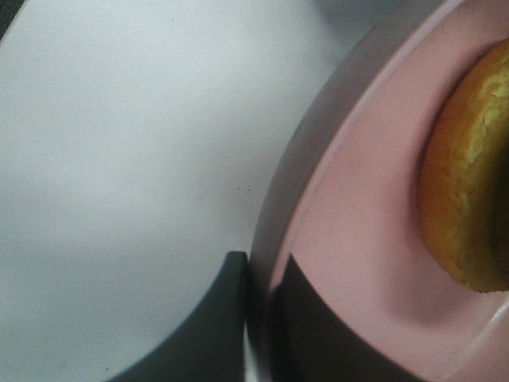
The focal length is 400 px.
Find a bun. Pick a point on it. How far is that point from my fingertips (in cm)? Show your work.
Where the fingertips would meet: at (255, 279), depth ≈ 12.0 cm
Bun: at (469, 175), depth ≈ 13.1 cm
Ahead = object depth - fingertip depth = 13.1 - 12.0 = 1.1 cm
Right of the fingertips ≈ 7.0 cm
Down from the fingertips ≈ -3.1 cm
Total distance = sqrt(ahead^2 + right^2 + down^2) = sqrt(1.1^2 + 7.0^2 + (-3.1)^2) = 7.7 cm
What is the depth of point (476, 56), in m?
0.14
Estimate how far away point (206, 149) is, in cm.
21.5
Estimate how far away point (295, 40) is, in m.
0.23
